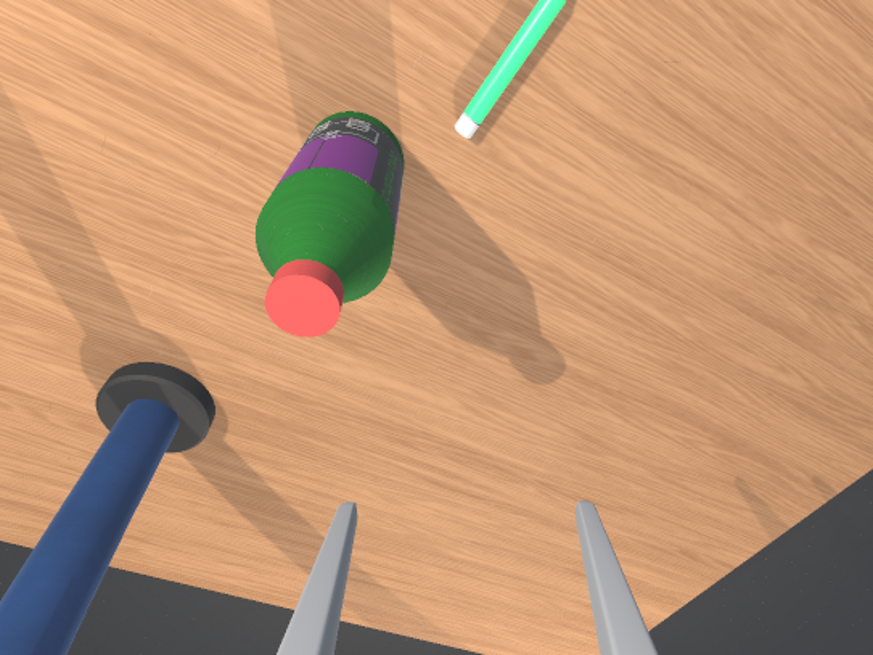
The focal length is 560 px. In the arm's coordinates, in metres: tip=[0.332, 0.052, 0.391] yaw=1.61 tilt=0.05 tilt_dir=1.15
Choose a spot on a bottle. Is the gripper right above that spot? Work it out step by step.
Bottle: at (330, 222)
Going straight down, the gripper lands at: (446, 123)
Error right in the picture: about -0.053 m
Error up in the picture: about -0.004 m
Picture right, in the arm's axes = (cos(yaw), sin(yaw)) = (cos(1.61), sin(1.61)) = (-0.039, 0.999)
Picture up, in the arm's axes = (-sin(yaw), cos(yaw)) = (-0.999, -0.039)
Move = error right * picture right + error up * picture up = -0.053 * (-0.039, 0.999) + (-0.004) * (-0.999, -0.039) = (0.006, -0.053) m
Target = tip + move = (0.332, 0.052) + (0.006, -0.053) = (0.338, -0.001) m
Length of the move = sqrt(0.006^2 + (-0.053)^2) = 0.053 m
Lined up (within 0.02 m)? 0.053 >= 0.02, so no
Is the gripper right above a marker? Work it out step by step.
Marker: at (516, 52)
Going straight down, the gripper lands at: (446, 123)
Error right in the picture: about 0.043 m
Error up in the picture: about 0.043 m
Picture right, in the arm's axes = (cos(yaw), sin(yaw)) = (cos(1.61), sin(1.61)) = (-0.039, 0.999)
Picture up, in the arm's axes = (-sin(yaw), cos(yaw)) = (-0.999, -0.039)
Move = error right * picture right + error up * picture up = 0.043 * (-0.039, 0.999) + 0.043 * (-0.999, -0.039) = (-0.045, 0.041) m
Target = tip + move = (0.332, 0.052) + (-0.045, 0.041) = (0.287, 0.093) m
Length of the move = sqrt((-0.045)^2 + 0.041^2) = 0.061 m
Lined up (within 0.02 m)? 0.061 >= 0.02, so no
